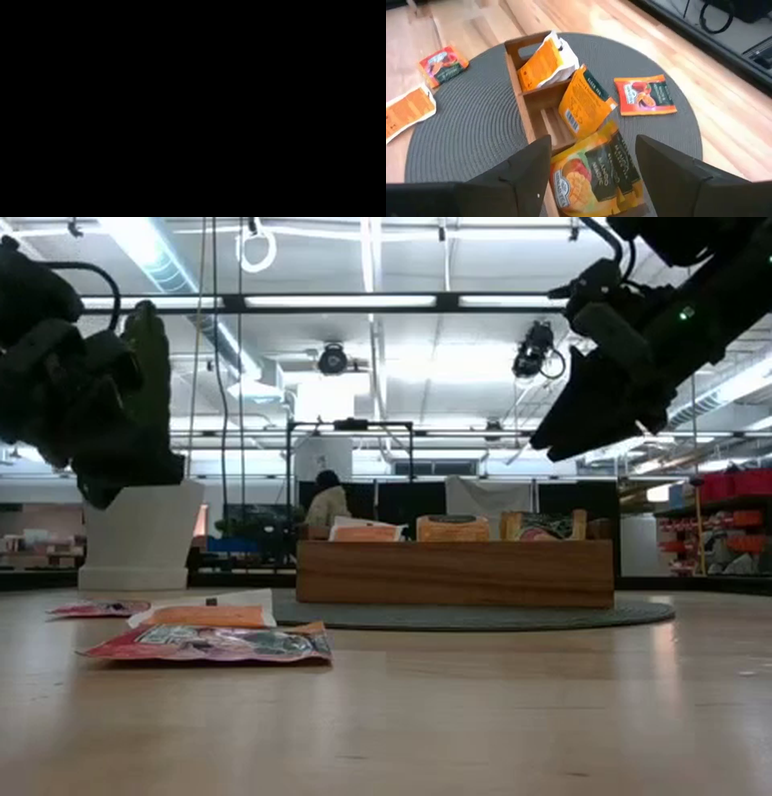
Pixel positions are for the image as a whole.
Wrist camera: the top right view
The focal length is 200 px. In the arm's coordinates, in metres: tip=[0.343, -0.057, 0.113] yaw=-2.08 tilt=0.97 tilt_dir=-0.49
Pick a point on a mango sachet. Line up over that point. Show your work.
Mango sachet: at (594, 169)
Spot straight below the gripper: (593, 175)
Gap right in the image ≈ 0.002 m
Gap up in the image ≈ 0.005 m
Image right, in the arm's axes = (cos(yaw), sin(yaw)) = (cos(-2.08), sin(-2.08)) = (-0.487, -0.873)
Image up, in the arm's axes = (-sin(yaw), cos(yaw)) = (0.873, -0.487)
Move = gap right × image right + gap up × image up = 0.002 × (-0.487, -0.873) + 0.005 × (0.873, -0.487) = (0.003, -0.004) m
Target = tip + move = (0.343, -0.057) + (0.003, -0.004) = (0.346, -0.061) m
Length of the move = √(0.003² + (-0.004)²) = 0.005 m
Lined up before moving (within 0.02 m)? 0.005 < 0.02, so yes
